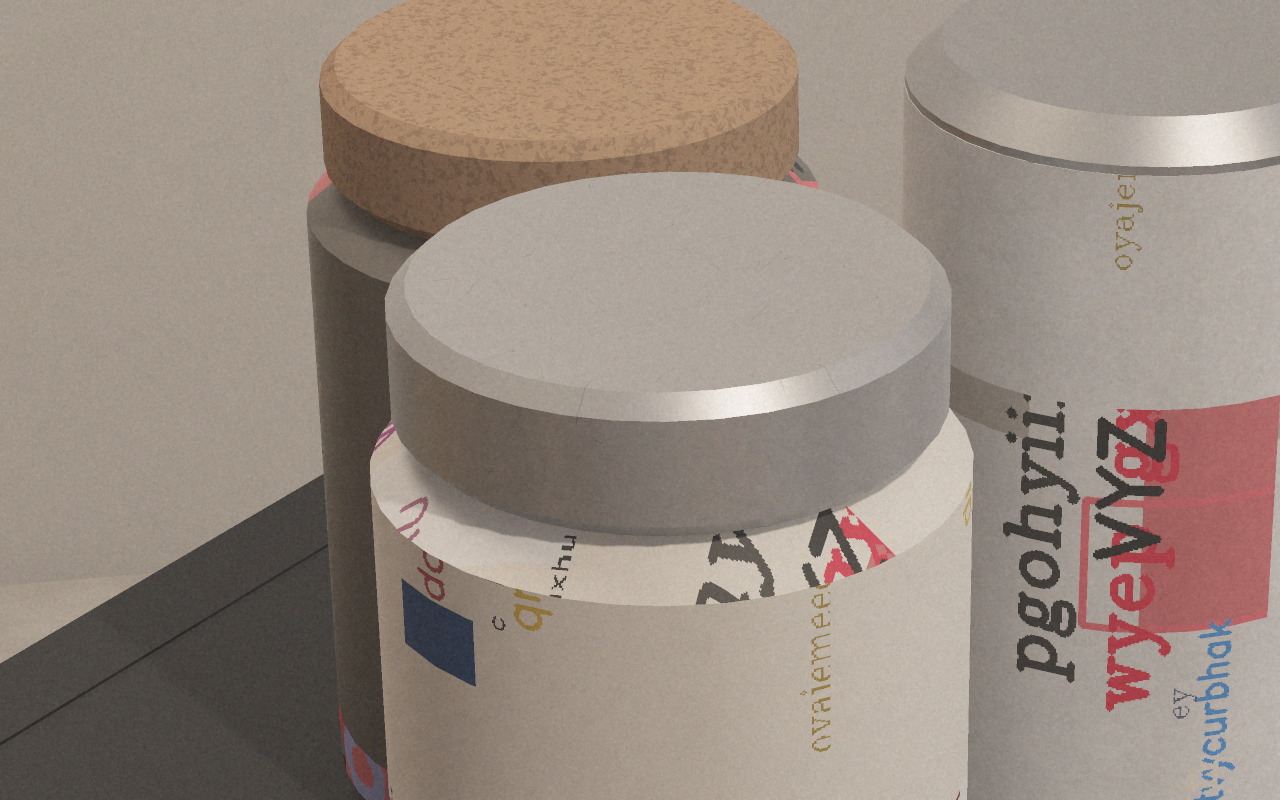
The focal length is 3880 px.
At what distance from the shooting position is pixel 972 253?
416 mm

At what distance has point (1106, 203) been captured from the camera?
40.4 cm

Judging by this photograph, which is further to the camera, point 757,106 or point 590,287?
point 757,106

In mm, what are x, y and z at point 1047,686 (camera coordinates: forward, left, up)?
(432, -45, -32)

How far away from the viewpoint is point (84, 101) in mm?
2778

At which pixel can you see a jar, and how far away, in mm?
[673, 501], 359 mm

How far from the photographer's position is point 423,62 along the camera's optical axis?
0.494 m

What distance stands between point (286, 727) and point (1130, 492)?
0.176 m

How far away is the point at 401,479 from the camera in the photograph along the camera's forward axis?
38.0 cm

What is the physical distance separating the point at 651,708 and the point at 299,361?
2.539m

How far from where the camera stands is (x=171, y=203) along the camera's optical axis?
9.257ft

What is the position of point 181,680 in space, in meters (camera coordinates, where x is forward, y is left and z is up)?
(0.569, 0.067, -0.041)

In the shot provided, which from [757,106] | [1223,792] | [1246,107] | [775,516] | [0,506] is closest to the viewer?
[775,516]

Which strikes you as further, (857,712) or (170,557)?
(170,557)

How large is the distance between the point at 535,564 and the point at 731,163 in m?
0.125

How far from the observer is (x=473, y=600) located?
0.369 meters

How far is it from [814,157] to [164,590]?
2.303 meters

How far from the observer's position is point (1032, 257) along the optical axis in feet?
1.347
